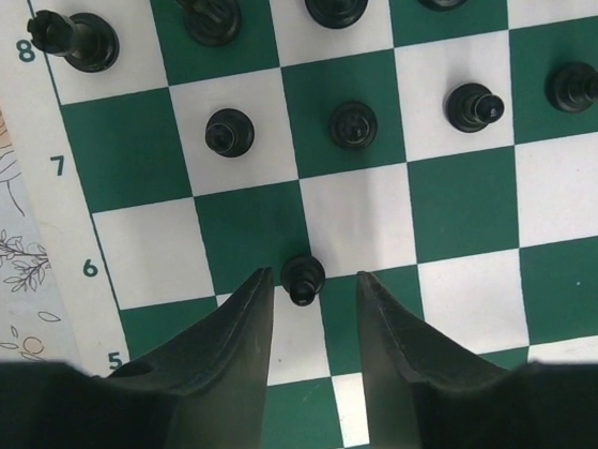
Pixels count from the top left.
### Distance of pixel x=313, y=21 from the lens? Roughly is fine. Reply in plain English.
The depth at pixel x=313, y=21 is 14 centimeters.

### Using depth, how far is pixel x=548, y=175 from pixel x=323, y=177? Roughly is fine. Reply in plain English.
distance from pixel x=548, y=175 to pixel x=323, y=177 is roughly 8 centimeters

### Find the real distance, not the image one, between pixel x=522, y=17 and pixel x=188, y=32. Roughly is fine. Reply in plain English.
The distance separating pixel x=522, y=17 and pixel x=188, y=32 is roughly 11 centimeters.

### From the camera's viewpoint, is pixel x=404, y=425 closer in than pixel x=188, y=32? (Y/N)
Y

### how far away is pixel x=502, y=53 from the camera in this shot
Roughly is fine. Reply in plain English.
Seen from the camera, pixel x=502, y=53 lies at a depth of 14 centimeters.

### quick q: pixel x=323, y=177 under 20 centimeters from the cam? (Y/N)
Y

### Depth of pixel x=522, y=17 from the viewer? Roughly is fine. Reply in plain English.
Along the camera's viewing axis, pixel x=522, y=17 is 14 centimeters out.

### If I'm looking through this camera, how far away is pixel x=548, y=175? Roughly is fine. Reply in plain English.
The distance between the camera and pixel x=548, y=175 comes out to 15 centimeters.

